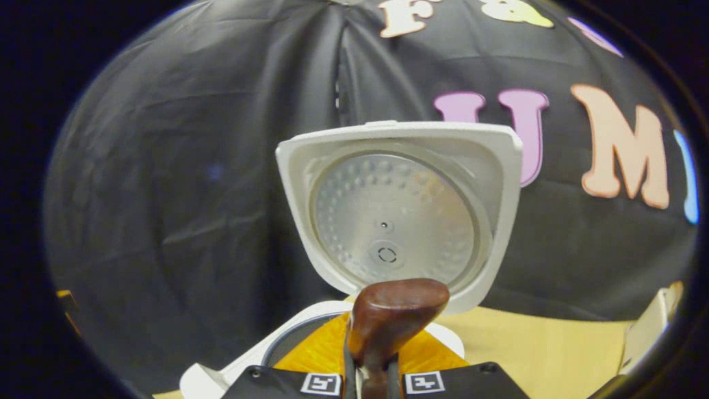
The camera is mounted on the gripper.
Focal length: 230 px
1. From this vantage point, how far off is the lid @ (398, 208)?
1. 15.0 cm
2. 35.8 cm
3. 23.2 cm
1.
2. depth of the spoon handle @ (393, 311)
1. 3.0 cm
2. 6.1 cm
2.
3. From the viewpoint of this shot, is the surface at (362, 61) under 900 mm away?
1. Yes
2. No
1.
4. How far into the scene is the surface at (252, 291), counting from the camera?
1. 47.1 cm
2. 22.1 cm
1.
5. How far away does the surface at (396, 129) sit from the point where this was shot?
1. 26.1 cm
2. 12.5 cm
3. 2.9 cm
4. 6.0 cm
2.
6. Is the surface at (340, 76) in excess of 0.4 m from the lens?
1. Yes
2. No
1.
